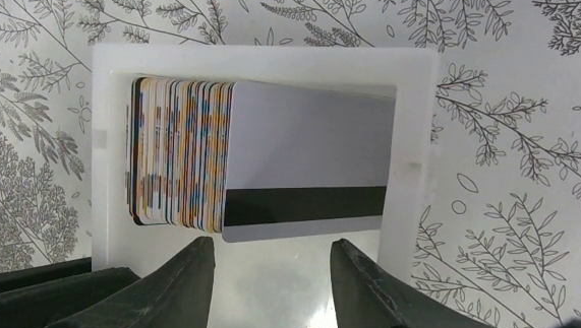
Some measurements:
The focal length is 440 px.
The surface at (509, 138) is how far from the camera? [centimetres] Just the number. 18.9
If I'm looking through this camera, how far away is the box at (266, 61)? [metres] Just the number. 0.139
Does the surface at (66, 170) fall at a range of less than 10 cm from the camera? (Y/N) N
